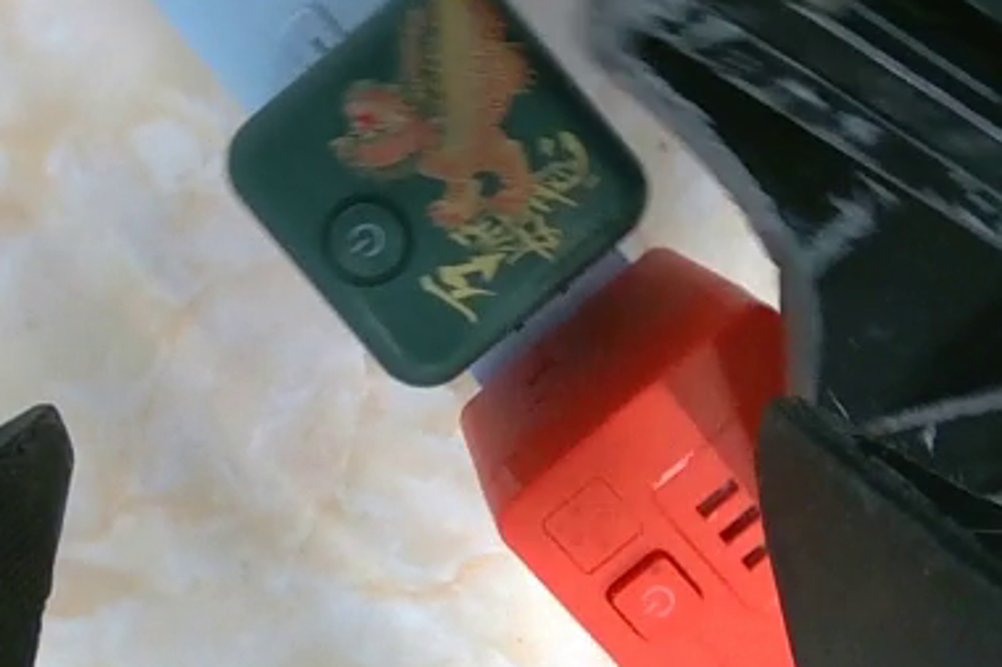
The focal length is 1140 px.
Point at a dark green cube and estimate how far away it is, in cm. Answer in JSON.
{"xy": [436, 172], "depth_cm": 19.5}
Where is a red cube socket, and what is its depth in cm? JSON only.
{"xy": [613, 417], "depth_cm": 19.3}
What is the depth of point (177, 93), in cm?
27.4
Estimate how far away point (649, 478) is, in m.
0.19
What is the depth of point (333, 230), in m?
0.19
